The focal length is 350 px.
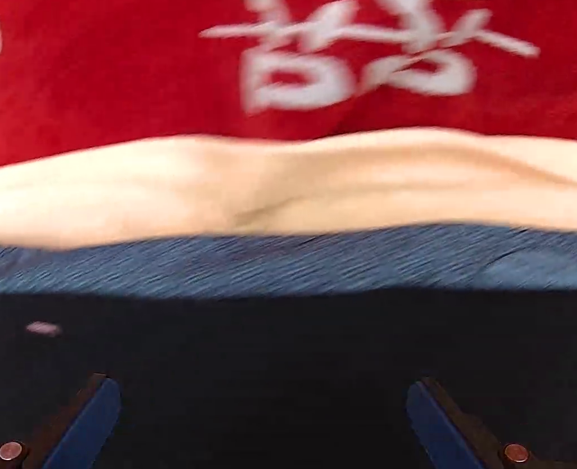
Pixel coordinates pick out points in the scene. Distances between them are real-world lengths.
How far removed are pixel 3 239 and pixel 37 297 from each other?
0.083 meters

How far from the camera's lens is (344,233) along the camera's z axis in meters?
0.170

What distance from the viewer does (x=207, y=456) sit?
0.133 m

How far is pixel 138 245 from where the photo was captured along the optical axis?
18.5 centimetres

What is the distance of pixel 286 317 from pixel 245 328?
2.0 centimetres

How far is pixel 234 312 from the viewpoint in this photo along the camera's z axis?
16.3 centimetres

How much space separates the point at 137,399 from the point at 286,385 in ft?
0.255

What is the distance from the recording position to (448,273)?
158mm

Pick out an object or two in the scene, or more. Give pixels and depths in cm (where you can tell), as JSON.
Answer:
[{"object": "ribbed blue waistband", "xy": [314, 259], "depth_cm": 16.8}, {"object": "cream cloth", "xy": [236, 186]}]

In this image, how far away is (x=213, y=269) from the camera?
0.174 meters

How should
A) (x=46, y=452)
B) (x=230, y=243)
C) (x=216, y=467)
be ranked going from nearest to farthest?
(x=46, y=452) → (x=216, y=467) → (x=230, y=243)

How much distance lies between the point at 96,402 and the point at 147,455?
7.9cm

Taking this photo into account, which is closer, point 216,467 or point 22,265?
point 216,467

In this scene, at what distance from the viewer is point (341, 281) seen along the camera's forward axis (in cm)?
16.2

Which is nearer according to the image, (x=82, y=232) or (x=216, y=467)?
(x=216, y=467)

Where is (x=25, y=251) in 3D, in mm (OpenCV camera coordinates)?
(-184, 7, 193)

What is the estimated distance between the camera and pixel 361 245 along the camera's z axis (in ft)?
0.548

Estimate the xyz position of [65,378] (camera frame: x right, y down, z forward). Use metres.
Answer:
(-0.123, 0.077, 0.151)
